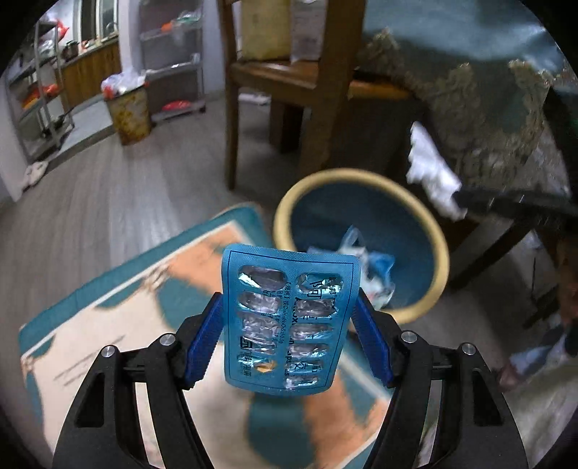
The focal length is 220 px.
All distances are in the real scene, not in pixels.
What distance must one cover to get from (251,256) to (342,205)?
0.321 m

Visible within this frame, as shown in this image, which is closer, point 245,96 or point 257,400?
point 257,400

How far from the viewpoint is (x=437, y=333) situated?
1.495 ft

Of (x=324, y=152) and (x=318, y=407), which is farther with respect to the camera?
(x=324, y=152)

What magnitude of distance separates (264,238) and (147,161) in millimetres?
808

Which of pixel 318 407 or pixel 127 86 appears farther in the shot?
pixel 127 86

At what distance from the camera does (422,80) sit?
0.875ft

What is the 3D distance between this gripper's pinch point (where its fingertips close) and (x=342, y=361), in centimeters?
13.8

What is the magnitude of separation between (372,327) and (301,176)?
1.142 ft

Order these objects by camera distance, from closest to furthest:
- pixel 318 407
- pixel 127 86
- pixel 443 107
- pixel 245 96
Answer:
pixel 318 407, pixel 443 107, pixel 127 86, pixel 245 96

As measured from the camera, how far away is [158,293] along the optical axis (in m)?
0.234

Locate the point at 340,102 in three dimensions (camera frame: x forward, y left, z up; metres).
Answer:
(0.256, -0.068, 0.185)

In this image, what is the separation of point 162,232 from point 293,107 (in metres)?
0.599

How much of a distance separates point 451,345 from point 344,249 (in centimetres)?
42.2

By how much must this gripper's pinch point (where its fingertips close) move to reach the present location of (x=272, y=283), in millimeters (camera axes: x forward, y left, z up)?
(-19, 8, 12)

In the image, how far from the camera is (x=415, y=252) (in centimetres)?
34.2

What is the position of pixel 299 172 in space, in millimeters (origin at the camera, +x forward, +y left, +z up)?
(396, -18, 121)

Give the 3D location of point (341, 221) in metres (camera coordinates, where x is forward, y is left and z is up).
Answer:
(0.432, -0.102, 0.033)

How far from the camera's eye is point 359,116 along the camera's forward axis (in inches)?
11.98

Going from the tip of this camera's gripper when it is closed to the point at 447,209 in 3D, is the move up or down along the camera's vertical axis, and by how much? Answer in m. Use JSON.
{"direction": "up", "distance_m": 0.061}

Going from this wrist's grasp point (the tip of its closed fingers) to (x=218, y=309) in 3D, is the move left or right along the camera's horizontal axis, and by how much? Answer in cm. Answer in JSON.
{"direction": "left", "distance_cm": 3.5}

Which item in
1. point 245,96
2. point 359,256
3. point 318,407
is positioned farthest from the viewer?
point 245,96

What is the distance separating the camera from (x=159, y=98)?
926 mm

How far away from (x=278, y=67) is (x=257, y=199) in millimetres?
418

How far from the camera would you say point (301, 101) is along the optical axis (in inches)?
11.67

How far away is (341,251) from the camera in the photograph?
0.441 metres

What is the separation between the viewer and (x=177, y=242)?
277mm
